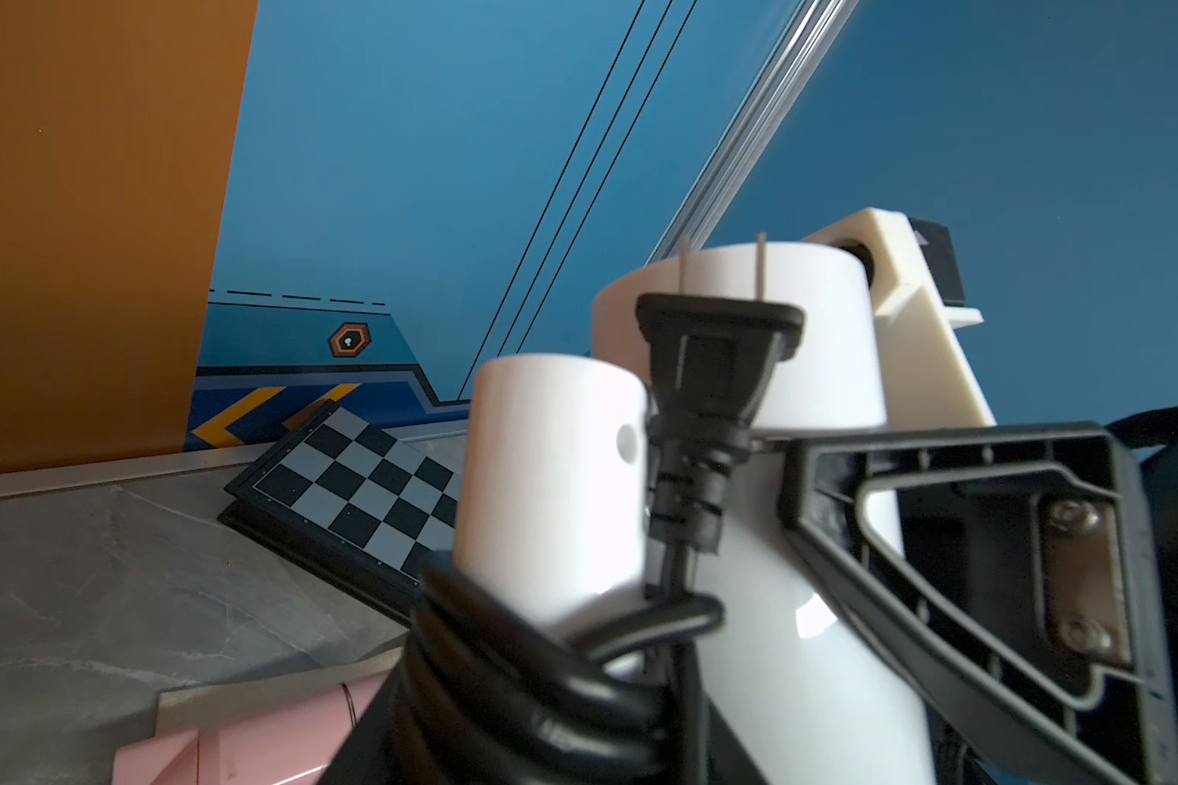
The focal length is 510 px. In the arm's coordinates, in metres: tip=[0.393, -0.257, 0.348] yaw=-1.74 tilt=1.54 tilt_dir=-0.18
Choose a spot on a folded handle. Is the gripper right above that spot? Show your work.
Folded handle: at (556, 492)
Where the gripper would land: (544, 676)
Gap right in the picture: about -0.018 m (as if seen from straight overhead; perspective puts the point's pixel right of the landing spot)
Gap up in the picture: about -0.001 m
Picture right, in the arm's axes = (cos(yaw), sin(yaw)) = (cos(-1.74), sin(-1.74)) = (-0.168, -0.986)
Picture up, in the arm's axes = (-sin(yaw), cos(yaw)) = (0.986, -0.168)
Move = gap right * picture right + gap up * picture up = -0.018 * (-0.168, -0.986) + (-0.001) * (0.986, -0.168) = (0.002, 0.018) m
New position = tip + move = (0.393, -0.257) + (0.002, 0.018) = (0.395, -0.239) m
Distance to move = sqrt(0.002^2 + 0.018^2) = 0.018 m
Lined up (within 0.02 m)? 0.018 < 0.02, so yes
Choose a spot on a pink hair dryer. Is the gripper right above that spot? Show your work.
Pink hair dryer: at (227, 777)
Where the gripper would land: (544, 676)
Gap right in the picture: about -0.051 m
Gap up in the picture: about 0.086 m (as if seen from straight overhead; perspective puts the point's pixel below the landing spot)
Picture right, in the arm's axes = (cos(yaw), sin(yaw)) = (cos(-1.74), sin(-1.74)) = (-0.168, -0.986)
Picture up, in the arm's axes = (-sin(yaw), cos(yaw)) = (0.986, -0.168)
Move = gap right * picture right + gap up * picture up = -0.051 * (-0.168, -0.986) + 0.086 * (0.986, -0.168) = (0.093, 0.036) m
New position = tip + move = (0.393, -0.257) + (0.093, 0.036) = (0.486, -0.221) m
Distance to move = sqrt(0.093^2 + 0.036^2) = 0.100 m
Lined up (within 0.02 m)? 0.100 >= 0.02, so no
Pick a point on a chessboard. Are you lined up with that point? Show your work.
Chessboard: at (360, 486)
Where the gripper would land: (544, 676)
Gap right in the picture: about -0.053 m
Gap up in the picture: about 0.331 m
Picture right, in the arm's axes = (cos(yaw), sin(yaw)) = (cos(-1.74), sin(-1.74)) = (-0.168, -0.986)
Picture up, in the arm's axes = (-sin(yaw), cos(yaw)) = (0.986, -0.168)
Move = gap right * picture right + gap up * picture up = -0.053 * (-0.168, -0.986) + 0.331 * (0.986, -0.168) = (0.335, -0.003) m
New position = tip + move = (0.393, -0.257) + (0.335, -0.003) = (0.728, -0.260) m
Distance to move = sqrt(0.335^2 + (-0.003)^2) = 0.335 m
Lined up (within 0.02 m)? 0.335 >= 0.02, so no
